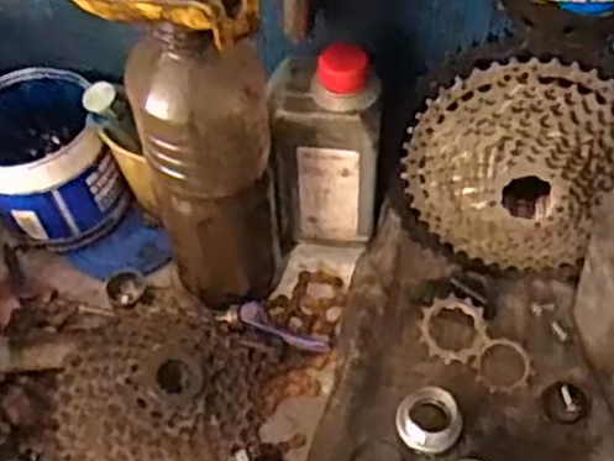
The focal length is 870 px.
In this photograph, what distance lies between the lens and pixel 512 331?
2.068ft

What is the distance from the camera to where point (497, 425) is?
0.591m

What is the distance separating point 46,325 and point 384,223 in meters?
0.255

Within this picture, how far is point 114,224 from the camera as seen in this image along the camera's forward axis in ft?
2.192

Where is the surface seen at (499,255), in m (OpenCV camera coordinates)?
(0.139, 0.018, 0.626)

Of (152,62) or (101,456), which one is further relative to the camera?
(101,456)

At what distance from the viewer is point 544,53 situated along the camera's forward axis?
53.3 centimetres

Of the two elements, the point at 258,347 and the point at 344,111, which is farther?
the point at 258,347

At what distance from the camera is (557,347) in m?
0.622

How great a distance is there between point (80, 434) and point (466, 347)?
268mm

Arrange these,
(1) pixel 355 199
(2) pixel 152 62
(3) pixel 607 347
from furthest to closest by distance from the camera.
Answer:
(1) pixel 355 199
(3) pixel 607 347
(2) pixel 152 62

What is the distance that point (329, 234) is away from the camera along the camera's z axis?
0.649 metres

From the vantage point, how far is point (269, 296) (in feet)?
2.090

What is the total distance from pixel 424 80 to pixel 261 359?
0.220 meters

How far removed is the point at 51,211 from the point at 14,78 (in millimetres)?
102

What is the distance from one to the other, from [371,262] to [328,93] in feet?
0.498

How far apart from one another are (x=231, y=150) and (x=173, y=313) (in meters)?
0.161

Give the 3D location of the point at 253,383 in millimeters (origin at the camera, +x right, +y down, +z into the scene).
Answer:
(-36, 104, 592)

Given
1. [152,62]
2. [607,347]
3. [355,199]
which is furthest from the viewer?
[355,199]

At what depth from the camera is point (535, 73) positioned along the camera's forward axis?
53.9 centimetres

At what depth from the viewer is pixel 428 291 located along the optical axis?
64.8cm

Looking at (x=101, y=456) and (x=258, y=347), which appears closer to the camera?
(x=101, y=456)

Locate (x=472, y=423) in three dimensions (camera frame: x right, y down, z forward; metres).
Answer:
(0.113, 0.132, 0.593)
